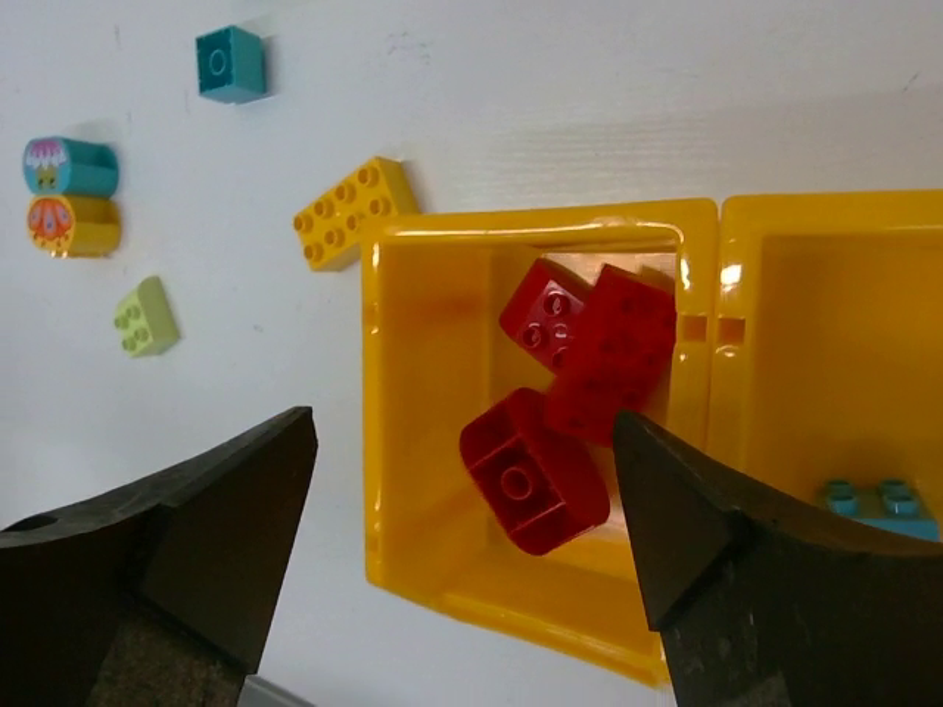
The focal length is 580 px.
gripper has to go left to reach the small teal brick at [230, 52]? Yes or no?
yes
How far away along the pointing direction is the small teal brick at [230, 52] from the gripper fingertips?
Estimated 23.8cm.
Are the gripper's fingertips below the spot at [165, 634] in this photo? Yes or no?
No.
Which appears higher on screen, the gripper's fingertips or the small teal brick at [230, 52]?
The small teal brick at [230, 52] is higher in the image.
